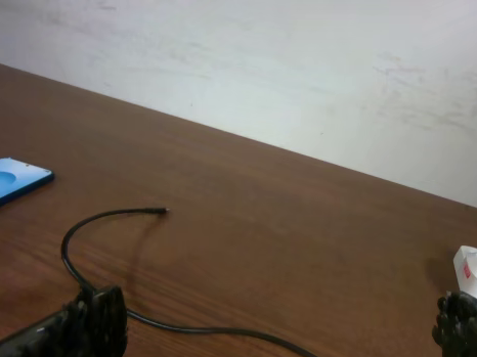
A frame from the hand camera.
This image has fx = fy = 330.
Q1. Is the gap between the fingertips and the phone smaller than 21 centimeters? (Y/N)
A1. N

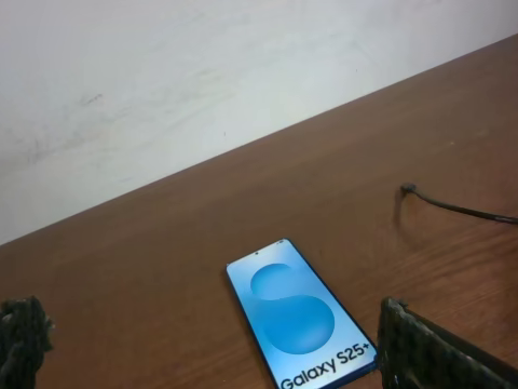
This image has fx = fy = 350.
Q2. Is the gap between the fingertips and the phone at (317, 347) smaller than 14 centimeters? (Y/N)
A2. N

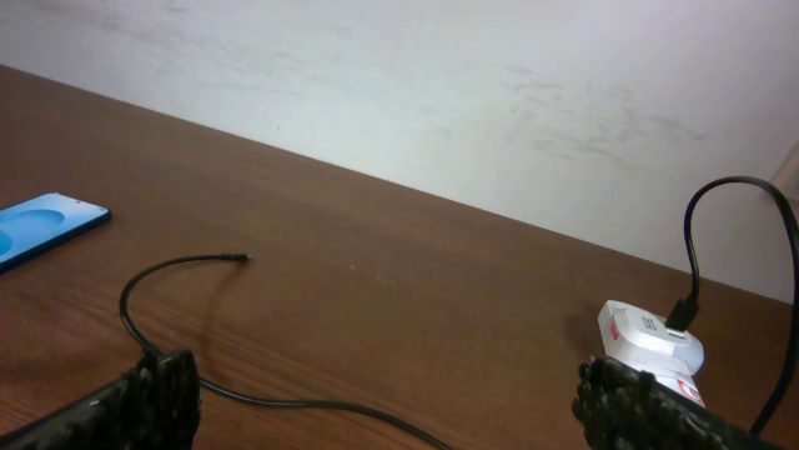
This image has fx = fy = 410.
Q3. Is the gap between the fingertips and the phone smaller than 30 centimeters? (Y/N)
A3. N

